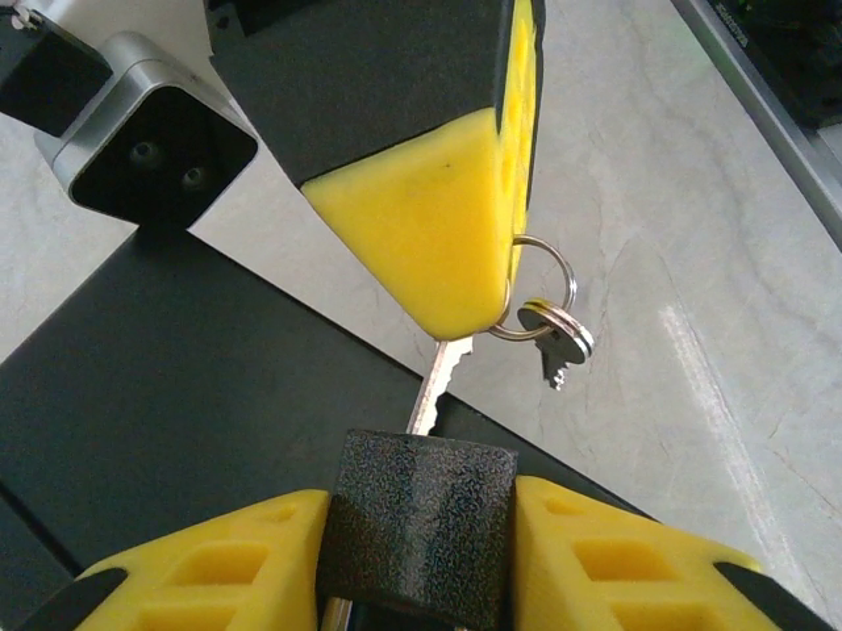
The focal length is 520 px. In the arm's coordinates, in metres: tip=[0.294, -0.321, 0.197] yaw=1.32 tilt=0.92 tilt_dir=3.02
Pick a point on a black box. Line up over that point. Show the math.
Black box: pixel (419, 526)
Where the gripper would land: (417, 512)
Offset right in the image: about 0.002 m
Offset up in the image: about -0.003 m
Image right, in the arm's axes = (cos(yaw), sin(yaw)) = (cos(1.32), sin(1.32)) = (0.248, 0.969)
Image up, in the arm's axes = (-sin(yaw), cos(yaw)) = (-0.969, 0.248)
Move = offset right * image right + offset up * image up = 0.002 * (0.248, 0.969) + (-0.003) * (-0.969, 0.248) = (0.003, 0.001) m
Target = tip + move = (0.294, -0.321) + (0.003, 0.001) = (0.297, -0.320) m
Length of the move = sqrt(0.003^2 + 0.001^2) = 0.003 m
Lined up already (within 0.02 m)? 0.003 < 0.02, so yes
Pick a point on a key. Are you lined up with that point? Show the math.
Key: pixel (436, 373)
Where the gripper would land: (417, 512)
Offset right in the image: about 0.005 m
Offset up in the image: about 0.025 m
Image right, in the arm's axes = (cos(yaw), sin(yaw)) = (cos(1.32), sin(1.32)) = (0.248, 0.969)
Image up, in the arm's axes = (-sin(yaw), cos(yaw)) = (-0.969, 0.248)
Move = offset right * image right + offset up * image up = 0.005 * (0.248, 0.969) + 0.025 * (-0.969, 0.248) = (-0.023, 0.011) m
Target = tip + move = (0.294, -0.321) + (-0.023, 0.011) = (0.271, -0.310) m
Length of the move = sqrt((-0.023)^2 + 0.011^2) = 0.025 m
Lined up (within 0.02 m)? 0.025 >= 0.02, so no
